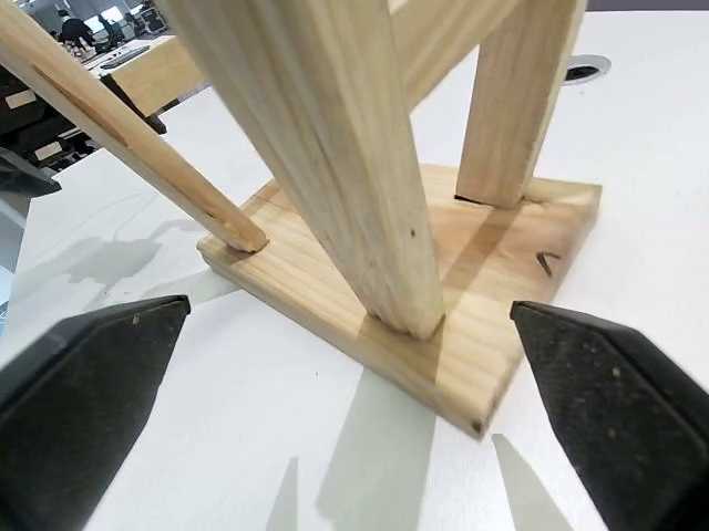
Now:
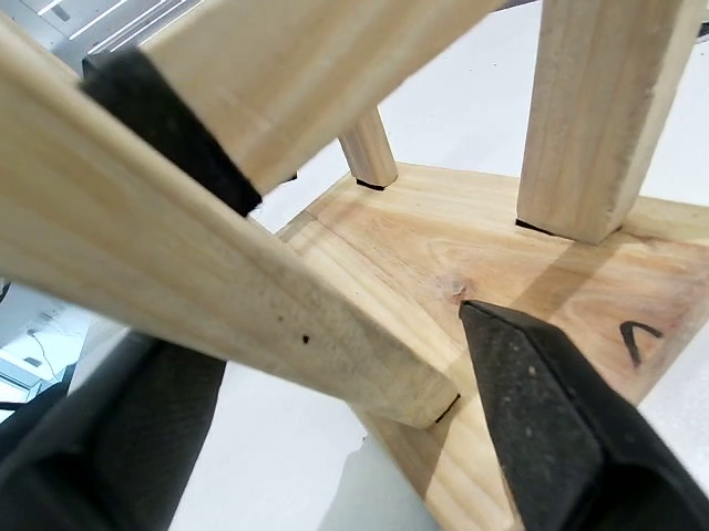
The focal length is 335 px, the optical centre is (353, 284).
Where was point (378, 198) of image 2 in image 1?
hidden
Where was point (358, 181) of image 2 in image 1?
hidden
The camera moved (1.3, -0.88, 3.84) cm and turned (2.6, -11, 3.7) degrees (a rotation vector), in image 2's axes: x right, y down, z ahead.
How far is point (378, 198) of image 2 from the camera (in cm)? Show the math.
In image 1: hidden, so can't triangulate
Depth by eye ≈ 26.8 cm
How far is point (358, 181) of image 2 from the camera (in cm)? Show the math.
In image 1: hidden, so can't triangulate
Depth by eye ≈ 30.2 cm
